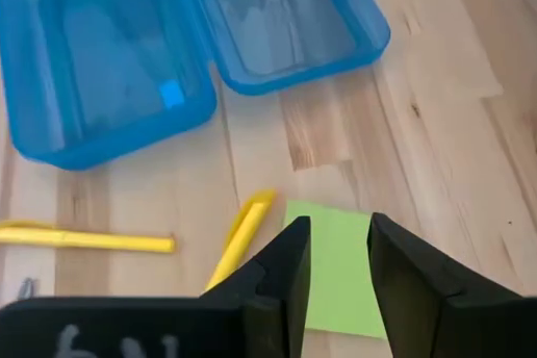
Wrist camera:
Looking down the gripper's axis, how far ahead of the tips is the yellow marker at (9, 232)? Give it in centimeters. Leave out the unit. 10.6
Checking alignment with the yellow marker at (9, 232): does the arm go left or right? left
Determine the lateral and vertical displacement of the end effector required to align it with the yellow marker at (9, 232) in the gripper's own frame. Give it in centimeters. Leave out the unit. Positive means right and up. [-21.7, -6.5]
